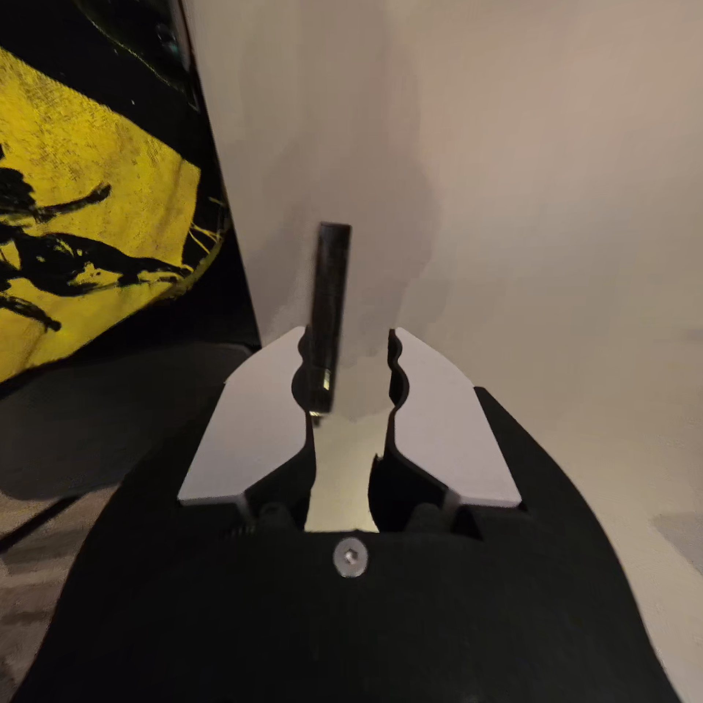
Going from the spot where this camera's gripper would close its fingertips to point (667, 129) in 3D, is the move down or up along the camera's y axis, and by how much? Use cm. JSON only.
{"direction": "up", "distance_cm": 11.8}

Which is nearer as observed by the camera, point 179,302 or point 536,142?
point 536,142

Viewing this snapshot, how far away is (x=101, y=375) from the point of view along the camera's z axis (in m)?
0.213

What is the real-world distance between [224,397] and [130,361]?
0.564ft

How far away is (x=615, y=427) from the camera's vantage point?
200 millimetres

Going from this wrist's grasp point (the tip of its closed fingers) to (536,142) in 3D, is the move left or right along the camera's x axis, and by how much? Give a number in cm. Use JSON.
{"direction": "right", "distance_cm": 10.9}

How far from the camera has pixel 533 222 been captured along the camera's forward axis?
0.181 meters

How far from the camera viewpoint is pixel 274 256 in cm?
19.3

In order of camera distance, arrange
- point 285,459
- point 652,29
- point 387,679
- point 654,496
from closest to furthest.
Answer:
1. point 387,679
2. point 285,459
3. point 652,29
4. point 654,496

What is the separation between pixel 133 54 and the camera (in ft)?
0.476

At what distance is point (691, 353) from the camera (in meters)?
0.189

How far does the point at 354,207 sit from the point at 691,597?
372mm

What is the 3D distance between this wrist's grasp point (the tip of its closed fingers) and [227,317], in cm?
10.8

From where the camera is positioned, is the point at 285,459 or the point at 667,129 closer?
the point at 285,459

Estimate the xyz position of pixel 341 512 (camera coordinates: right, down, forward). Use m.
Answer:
(-0.008, 0.122, 0.223)

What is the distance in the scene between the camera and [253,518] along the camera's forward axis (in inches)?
2.54

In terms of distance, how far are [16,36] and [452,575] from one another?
22.2 cm

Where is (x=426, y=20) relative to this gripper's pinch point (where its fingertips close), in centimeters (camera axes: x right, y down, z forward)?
(4.2, -17.7, 2.1)

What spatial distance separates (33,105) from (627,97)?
293 millimetres

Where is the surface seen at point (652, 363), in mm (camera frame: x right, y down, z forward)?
(195, 7, 192)

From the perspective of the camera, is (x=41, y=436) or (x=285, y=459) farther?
(x=41, y=436)

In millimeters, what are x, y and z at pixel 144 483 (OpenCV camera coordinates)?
(-45, 29, 64)

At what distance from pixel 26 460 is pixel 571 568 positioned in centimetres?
34.3

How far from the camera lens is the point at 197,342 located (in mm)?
208

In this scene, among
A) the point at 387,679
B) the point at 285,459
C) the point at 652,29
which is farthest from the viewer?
the point at 652,29

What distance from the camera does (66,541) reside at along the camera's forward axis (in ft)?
3.936

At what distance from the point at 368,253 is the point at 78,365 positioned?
22.2 centimetres
